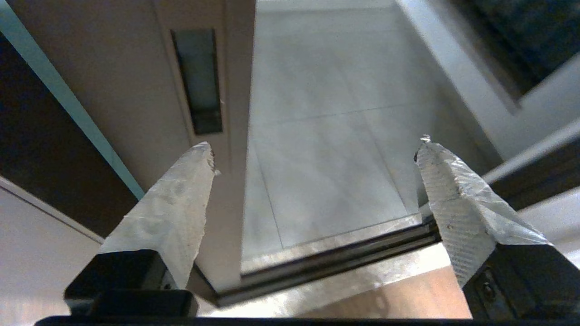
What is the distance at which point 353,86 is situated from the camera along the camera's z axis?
1.554m

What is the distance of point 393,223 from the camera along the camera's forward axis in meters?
1.279

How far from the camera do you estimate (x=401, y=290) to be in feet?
3.691

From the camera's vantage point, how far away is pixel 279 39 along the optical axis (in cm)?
161.5

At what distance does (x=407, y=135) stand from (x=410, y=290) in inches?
28.93

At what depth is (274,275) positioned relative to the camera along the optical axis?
3.734 feet

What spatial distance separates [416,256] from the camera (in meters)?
1.187

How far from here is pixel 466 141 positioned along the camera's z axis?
1.517 metres

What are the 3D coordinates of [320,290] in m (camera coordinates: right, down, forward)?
(0.114, 0.464, 1.105)

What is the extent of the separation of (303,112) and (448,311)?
103.7 centimetres

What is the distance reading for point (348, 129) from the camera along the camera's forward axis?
1.448 meters

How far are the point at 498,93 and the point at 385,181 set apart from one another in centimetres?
68.3

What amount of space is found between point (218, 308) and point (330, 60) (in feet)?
4.301

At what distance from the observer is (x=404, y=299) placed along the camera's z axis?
43.80 inches

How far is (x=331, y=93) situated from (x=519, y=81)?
0.866 m

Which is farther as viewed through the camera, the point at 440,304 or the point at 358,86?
the point at 358,86

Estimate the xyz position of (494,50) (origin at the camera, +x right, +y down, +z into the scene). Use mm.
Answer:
(990, -565, 1413)

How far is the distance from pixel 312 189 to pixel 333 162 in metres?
0.170

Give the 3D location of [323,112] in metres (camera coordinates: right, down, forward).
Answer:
(0.166, -0.268, 1.464)
